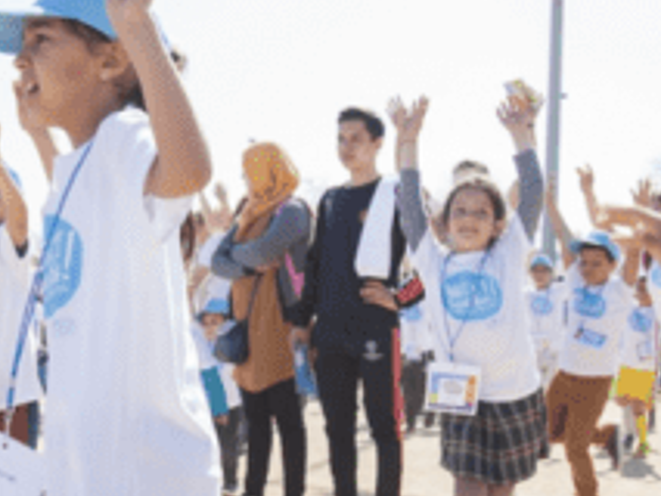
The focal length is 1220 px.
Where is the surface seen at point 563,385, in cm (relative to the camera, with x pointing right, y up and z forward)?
(159, -96, 861)

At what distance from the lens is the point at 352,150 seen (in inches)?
292

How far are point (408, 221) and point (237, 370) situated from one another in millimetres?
2204

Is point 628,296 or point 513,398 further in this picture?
point 628,296

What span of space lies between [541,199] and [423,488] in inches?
182

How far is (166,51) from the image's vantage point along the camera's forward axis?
2482 millimetres

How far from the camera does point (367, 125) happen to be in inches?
291

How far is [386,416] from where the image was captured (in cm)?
721

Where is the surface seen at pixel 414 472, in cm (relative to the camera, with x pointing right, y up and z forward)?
(74, -204, 1106)

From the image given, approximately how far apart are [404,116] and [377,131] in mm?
1376

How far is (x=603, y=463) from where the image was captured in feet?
39.6

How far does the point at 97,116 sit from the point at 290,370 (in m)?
5.30

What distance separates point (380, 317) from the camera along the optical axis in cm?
732

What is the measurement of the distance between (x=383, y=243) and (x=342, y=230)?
371mm

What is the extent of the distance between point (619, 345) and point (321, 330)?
2345 mm

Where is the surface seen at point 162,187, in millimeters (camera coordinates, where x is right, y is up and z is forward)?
(-363, 130, 2617)

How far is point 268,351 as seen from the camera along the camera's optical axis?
8.00 metres

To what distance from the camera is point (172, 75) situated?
8.15ft

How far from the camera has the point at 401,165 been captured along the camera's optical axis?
6.23 m
